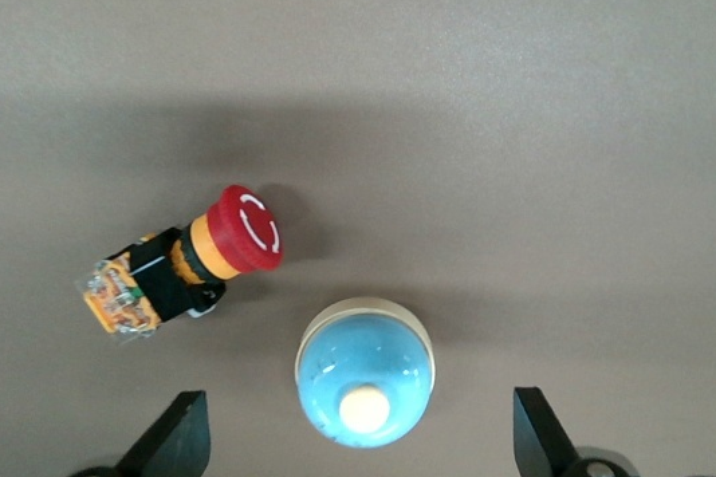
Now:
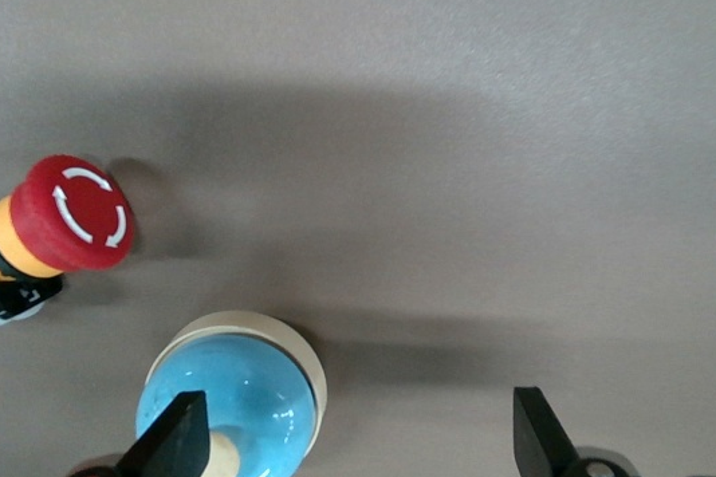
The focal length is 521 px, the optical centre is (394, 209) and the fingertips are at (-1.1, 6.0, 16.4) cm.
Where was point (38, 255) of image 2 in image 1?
[231, 261]
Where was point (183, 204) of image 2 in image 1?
[316, 215]
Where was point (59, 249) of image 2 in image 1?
[249, 256]
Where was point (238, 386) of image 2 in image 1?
[374, 352]
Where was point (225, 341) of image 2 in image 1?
[359, 319]
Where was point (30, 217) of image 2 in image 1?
[229, 233]
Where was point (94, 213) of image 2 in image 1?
[262, 228]
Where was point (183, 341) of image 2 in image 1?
[324, 323]
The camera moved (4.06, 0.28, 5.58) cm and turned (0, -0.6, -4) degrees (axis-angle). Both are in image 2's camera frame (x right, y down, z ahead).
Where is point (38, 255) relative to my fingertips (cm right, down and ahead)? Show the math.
In image 1: (231, 261)
Lens distortion: small
With the camera's turn undone = (231, 261) rotated by (0, 0.6, 4) degrees = (234, 250)
Parallax in x = 234 - 38 = 196 px
Pixels from centre = 234 - 394 = -160 px
Depth = (focal length × move right - pixels from centre × move ahead) / parallax = (521 × 4.06 - (-160) × 5.58) / 196 = (2115.26 - (-892.8)) / 196 = 3008.06 / 196 = 15.3 cm
Right of the camera ≈ -10.6 cm
Down from the camera ≈ 1.4 cm
Offset = (right, down, depth) - fingertips = (-10.6, 1.4, 15.3) - (-1.1, 6.0, 16.4) = (-9.5, -4.6, -1.1) cm
Between the fingers? no
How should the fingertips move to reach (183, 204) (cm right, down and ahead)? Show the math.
In image 1: (316, 215)
Lens distortion: small
With the camera's turn undone = (316, 215) rotated by (0, 0.6, 4) degrees = (321, 210)
Parallax in x = 321 - 183 = 138 px
Pixels from centre = 321 - 394 = -73 px
Depth = (focal length × move right - pixels from centre × move ahead) / parallax = (521 × 4.06 - (-73) × 5.58) / 138 = (2115.26 - (-407.34)) / 138 = 2522.6 / 138 = 18.3 cm
Right of the camera = (x - centre x) × depth / focal length = (183 - 394) × 18.3 / 521 = -7.4 cm
Down from the camera = (y - centre y) × depth / focal length = (204 - 209) × 18.3 / 521 = -0.2 cm
Offset = (right, down, depth) - fingertips = (-7.4, -0.2, 18.3) - (-1.1, 6.0, 16.4) = (-6.3, -6.2, 1.9) cm
Between the fingers? no
